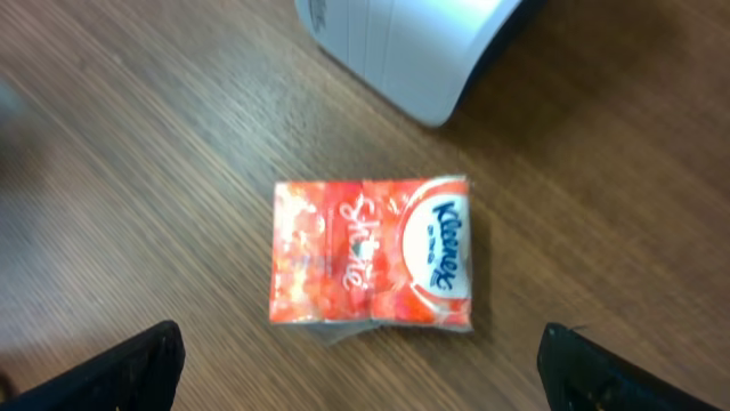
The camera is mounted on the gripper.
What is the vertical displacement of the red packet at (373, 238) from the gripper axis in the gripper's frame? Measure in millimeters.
6 mm up.
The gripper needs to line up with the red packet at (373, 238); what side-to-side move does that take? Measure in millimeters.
4 mm right.
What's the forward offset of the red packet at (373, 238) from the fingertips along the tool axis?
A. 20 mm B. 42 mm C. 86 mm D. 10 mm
B
